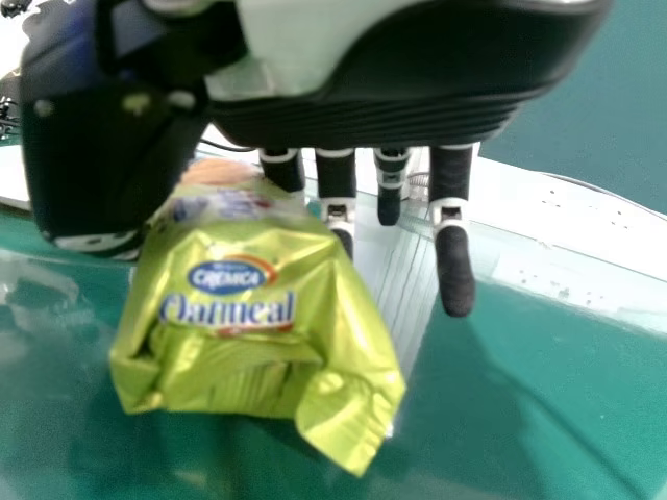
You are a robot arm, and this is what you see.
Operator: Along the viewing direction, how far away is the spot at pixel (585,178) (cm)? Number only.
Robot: 57.9
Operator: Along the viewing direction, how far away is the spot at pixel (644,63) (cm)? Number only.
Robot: 49.4
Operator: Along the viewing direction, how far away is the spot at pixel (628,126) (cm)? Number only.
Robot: 53.4
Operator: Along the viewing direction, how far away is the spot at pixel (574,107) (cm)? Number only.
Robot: 55.6
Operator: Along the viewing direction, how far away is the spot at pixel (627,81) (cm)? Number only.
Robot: 51.4
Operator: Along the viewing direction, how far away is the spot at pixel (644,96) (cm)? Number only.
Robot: 51.1
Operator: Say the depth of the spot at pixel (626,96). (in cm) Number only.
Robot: 52.2
